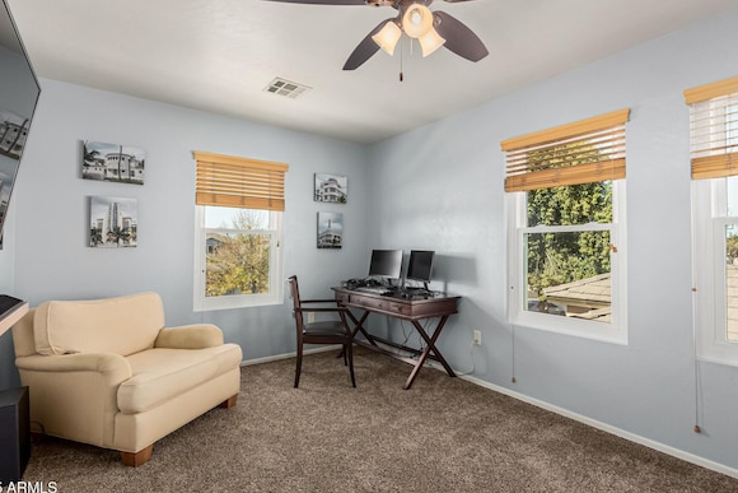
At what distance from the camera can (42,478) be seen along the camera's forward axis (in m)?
2.09

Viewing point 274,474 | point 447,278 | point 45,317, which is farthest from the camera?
point 447,278

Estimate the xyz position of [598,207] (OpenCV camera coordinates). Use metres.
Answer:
(1.64, -0.28, 2.84)

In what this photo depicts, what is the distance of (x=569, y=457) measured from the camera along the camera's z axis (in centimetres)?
231

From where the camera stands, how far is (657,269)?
2.44m

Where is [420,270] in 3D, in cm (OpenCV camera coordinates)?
(50, 23, 388)

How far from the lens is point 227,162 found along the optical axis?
3.94 m

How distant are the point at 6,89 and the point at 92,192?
222cm

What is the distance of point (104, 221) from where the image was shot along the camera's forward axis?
11.0 feet

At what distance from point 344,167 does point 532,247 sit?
2.44 m

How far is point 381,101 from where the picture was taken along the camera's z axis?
351 centimetres

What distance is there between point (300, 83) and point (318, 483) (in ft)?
8.95

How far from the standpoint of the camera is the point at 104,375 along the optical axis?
225cm

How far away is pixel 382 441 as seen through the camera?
2.50 m

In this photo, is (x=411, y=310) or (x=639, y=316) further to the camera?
(x=411, y=310)

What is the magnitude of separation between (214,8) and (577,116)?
247 centimetres

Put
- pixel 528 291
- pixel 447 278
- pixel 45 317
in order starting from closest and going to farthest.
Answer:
pixel 45 317
pixel 528 291
pixel 447 278

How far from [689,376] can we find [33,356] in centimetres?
391

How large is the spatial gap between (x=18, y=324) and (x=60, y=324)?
0.72 feet

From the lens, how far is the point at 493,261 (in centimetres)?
344

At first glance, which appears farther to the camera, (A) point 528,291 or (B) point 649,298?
(A) point 528,291

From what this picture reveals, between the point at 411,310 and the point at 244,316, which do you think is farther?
the point at 244,316

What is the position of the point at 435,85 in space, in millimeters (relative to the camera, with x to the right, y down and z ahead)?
(533, -1278, 3166)
